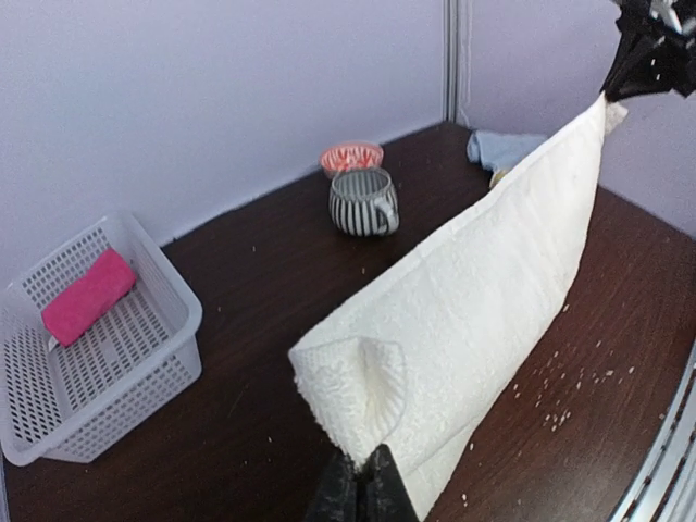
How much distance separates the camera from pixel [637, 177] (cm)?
roughly 55.2 cm
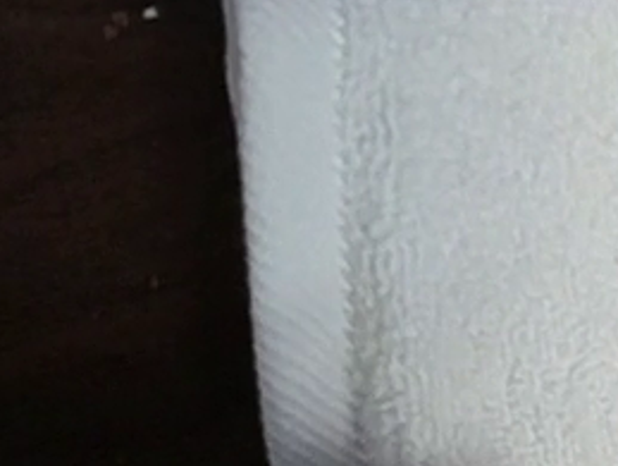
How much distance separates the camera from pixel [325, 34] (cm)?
roughly 10.6 cm
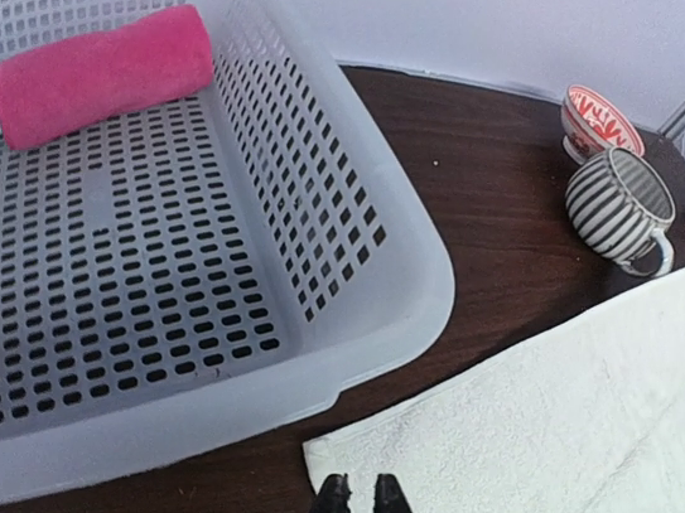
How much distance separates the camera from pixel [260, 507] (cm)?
roughly 18.2 cm
